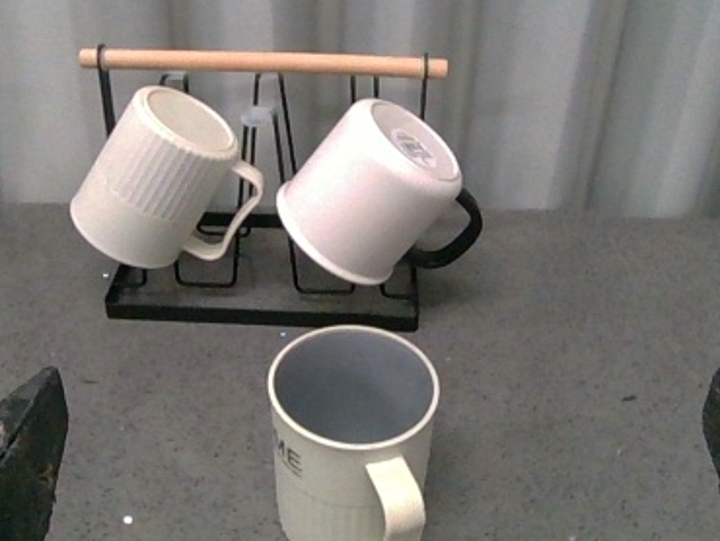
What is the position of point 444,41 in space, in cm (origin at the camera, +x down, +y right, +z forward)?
(-19.4, 7.1, 65.0)

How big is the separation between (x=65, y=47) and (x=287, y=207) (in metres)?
0.262

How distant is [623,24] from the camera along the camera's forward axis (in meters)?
0.661

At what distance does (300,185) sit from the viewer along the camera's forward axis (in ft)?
1.623

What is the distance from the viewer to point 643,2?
25.71 inches

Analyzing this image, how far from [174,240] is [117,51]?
0.134 metres

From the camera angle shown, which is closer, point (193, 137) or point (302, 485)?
point (302, 485)

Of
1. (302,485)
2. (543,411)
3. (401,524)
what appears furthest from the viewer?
(543,411)

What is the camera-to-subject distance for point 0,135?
664 mm

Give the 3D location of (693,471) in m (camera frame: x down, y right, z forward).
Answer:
(0.116, 0.192, 0.470)

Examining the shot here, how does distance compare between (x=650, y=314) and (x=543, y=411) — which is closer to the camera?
(x=543, y=411)

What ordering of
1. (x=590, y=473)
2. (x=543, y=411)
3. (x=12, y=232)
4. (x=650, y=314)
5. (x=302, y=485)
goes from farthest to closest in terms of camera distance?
(x=12, y=232), (x=650, y=314), (x=543, y=411), (x=590, y=473), (x=302, y=485)

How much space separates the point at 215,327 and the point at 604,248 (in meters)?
0.336

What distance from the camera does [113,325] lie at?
1.809 feet

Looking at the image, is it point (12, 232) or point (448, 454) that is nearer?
point (448, 454)

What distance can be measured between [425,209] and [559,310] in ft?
0.568

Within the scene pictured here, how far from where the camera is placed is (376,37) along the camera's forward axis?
641 mm

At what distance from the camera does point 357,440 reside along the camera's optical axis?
45.7 centimetres

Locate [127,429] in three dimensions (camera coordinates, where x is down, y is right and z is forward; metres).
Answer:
(0.097, -0.142, 0.472)

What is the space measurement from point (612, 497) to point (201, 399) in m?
0.249

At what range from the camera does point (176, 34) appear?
632 mm

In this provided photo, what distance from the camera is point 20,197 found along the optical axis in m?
0.698

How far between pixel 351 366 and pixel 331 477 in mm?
80
